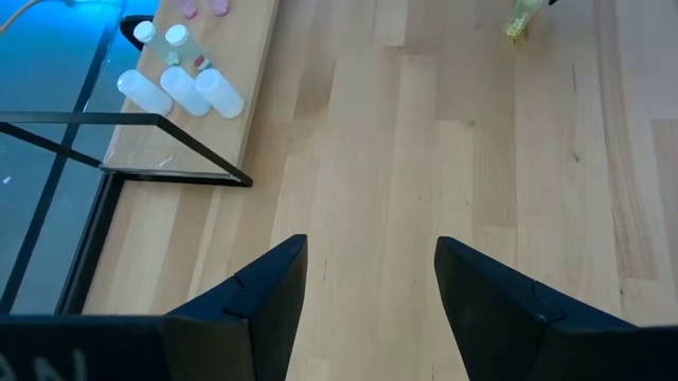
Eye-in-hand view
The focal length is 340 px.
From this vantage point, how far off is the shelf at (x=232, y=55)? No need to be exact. 46cm
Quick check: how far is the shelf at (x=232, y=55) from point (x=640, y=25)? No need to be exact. 52cm
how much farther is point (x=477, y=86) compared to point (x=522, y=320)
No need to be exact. 37cm
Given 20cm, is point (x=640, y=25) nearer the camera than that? No
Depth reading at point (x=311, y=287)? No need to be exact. 40cm
